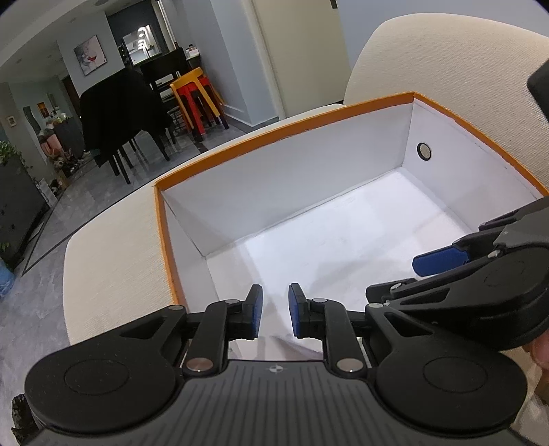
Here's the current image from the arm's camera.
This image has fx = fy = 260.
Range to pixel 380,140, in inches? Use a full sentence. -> From the viewpoint of this photo, pixel 380,140 is 10.8 inches away.
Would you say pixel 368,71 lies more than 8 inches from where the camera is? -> yes
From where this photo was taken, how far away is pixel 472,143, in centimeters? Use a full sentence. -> Pixel 472,143 appears at a camera distance of 19.6 centimeters.
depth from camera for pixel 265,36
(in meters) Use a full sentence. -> From where the picture was taken, pixel 265,36 is about 1.363 meters away.
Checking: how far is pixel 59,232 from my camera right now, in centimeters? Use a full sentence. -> Pixel 59,232 appears at a camera distance of 167.9 centimeters.
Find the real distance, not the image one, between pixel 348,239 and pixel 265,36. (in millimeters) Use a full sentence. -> The distance separating pixel 348,239 and pixel 265,36 is roughly 1694 millimeters.
